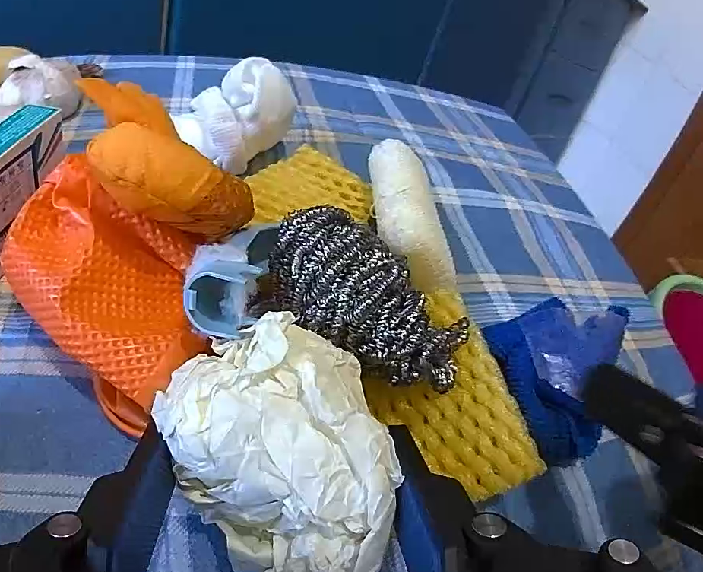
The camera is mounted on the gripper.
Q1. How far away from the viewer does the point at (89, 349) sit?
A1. 11.5 centimeters

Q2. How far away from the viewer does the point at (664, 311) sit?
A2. 32.7 centimeters

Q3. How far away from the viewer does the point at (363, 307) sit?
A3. 13.1 centimeters

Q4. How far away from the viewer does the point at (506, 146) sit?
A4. 36.2 centimeters

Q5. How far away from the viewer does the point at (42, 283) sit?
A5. 11.5 centimeters

